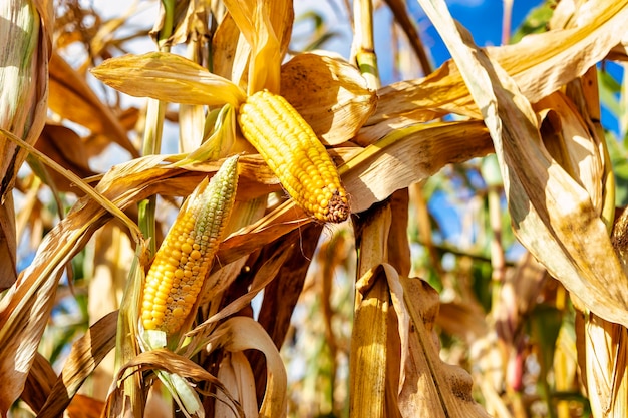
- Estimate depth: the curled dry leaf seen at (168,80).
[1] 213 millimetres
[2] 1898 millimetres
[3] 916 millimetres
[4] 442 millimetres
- 3
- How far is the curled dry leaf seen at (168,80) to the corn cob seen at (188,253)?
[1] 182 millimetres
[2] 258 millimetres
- 1
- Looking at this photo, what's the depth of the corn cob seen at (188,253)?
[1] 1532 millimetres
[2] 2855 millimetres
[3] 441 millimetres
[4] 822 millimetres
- 4
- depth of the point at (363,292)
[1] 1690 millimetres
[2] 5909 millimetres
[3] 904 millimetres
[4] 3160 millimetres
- 3
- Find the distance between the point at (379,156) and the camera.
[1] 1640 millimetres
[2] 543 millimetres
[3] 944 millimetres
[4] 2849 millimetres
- 3
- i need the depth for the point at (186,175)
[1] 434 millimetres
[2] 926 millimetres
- 2
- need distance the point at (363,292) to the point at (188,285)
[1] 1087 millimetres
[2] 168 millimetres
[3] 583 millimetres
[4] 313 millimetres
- 2
